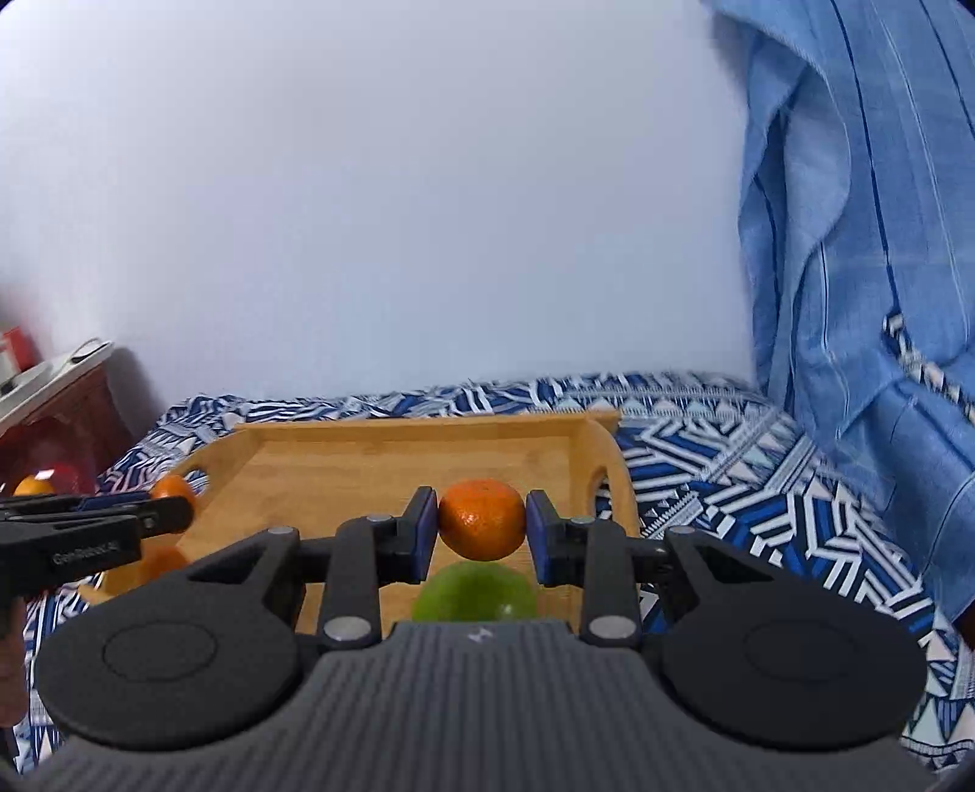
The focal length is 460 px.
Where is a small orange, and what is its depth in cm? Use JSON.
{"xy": [482, 515], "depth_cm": 13.4}
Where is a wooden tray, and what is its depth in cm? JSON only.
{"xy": [309, 477], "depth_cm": 35.7}
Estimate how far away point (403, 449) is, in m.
0.377
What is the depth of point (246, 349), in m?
0.579
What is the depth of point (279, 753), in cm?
3.2
